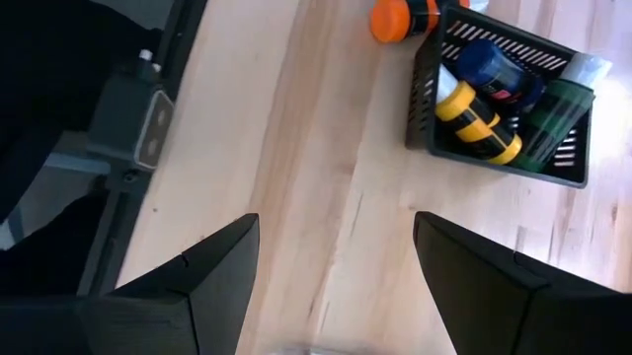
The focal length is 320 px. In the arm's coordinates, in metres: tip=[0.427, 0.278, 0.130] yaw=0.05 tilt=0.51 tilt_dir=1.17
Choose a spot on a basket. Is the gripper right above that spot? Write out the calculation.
Basket: pixel (540, 54)
Where the gripper would land: (286, 218)
Offset right in the image ~ 0.201 m
Offset up in the image ~ 0.132 m
Image right, in the arm's axes = (cos(yaw), sin(yaw)) = (cos(0.05), sin(0.05)) = (0.999, 0.050)
Image up, in the arm's axes = (-sin(yaw), cos(yaw)) = (-0.050, 0.999)
Move = offset right * image right + offset up * image up = 0.201 * (0.999, 0.050) + 0.132 * (-0.050, 0.999) = (0.194, 0.142) m
New position = tip + move = (0.427, 0.278) + (0.194, 0.142) = (0.621, 0.420) m
Length of the move = sqrt(0.194**2 + 0.142**2) = 0.240 m
Lined up (within 0.02 m)? 0.240 >= 0.02, so no
